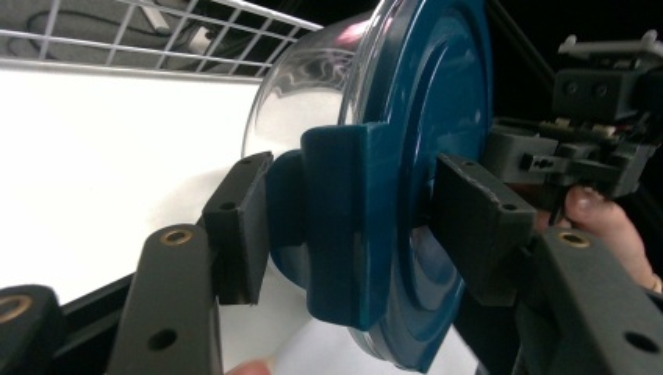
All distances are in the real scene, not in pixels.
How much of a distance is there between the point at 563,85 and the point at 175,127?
0.406 m

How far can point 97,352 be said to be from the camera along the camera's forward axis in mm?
63

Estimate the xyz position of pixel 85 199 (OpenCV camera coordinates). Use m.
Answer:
(-0.223, 0.010, 0.305)

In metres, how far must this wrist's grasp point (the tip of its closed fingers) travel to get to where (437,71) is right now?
0.052

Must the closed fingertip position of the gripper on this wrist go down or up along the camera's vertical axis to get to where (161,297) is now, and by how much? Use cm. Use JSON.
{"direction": "down", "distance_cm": 2.4}

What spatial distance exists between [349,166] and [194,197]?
0.337 meters

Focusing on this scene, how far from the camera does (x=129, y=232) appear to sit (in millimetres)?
314

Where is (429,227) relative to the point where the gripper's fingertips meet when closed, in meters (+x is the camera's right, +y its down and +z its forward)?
(0.031, 0.019, 0.016)

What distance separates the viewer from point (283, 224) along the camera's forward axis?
10.5 centimetres

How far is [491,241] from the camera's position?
8.1 cm

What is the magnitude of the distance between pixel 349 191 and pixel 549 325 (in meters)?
0.052

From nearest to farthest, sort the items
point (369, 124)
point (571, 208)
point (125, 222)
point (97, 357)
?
point (97, 357) < point (369, 124) < point (571, 208) < point (125, 222)

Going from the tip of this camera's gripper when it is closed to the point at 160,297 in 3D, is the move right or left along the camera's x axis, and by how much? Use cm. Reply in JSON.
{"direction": "left", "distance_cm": 3.4}

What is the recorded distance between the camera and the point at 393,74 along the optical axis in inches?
3.68

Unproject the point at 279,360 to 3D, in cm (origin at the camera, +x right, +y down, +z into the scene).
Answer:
(-5.6, 18.3, 35.8)

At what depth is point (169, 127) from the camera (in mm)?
419

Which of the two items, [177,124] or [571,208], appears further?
[177,124]

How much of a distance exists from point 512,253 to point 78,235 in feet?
1.080

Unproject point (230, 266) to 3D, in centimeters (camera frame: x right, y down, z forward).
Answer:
(-2.5, 1.9, 8.2)

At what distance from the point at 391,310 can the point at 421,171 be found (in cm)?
4.9

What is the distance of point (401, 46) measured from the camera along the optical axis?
95mm

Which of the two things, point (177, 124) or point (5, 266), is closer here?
point (5, 266)

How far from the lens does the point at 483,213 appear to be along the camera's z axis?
3.28 inches

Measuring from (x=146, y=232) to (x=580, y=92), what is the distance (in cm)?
37.6

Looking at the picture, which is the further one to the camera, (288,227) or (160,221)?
(160,221)

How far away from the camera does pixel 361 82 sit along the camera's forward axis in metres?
0.099

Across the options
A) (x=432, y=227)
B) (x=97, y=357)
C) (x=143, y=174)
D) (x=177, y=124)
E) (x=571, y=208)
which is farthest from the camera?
(x=177, y=124)
